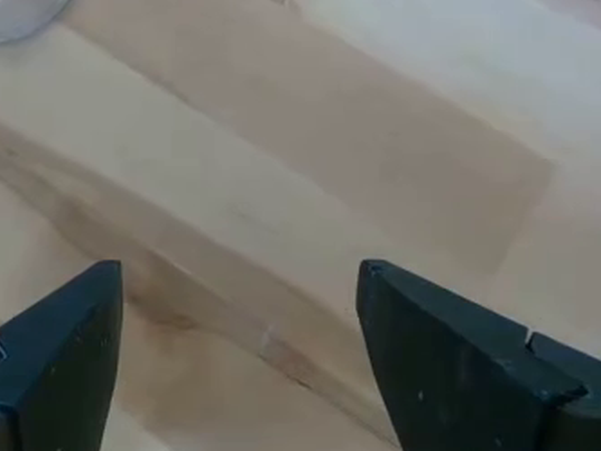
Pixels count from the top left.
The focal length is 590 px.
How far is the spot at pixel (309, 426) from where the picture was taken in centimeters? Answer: 17.4 cm
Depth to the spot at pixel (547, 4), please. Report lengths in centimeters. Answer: 19.7 cm
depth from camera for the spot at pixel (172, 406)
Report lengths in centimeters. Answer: 17.1 cm
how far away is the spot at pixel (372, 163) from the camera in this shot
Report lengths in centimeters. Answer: 18.6 cm
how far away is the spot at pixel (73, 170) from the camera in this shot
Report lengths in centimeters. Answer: 17.8 cm
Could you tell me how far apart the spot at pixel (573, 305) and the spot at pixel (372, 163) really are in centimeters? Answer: 6.9 cm
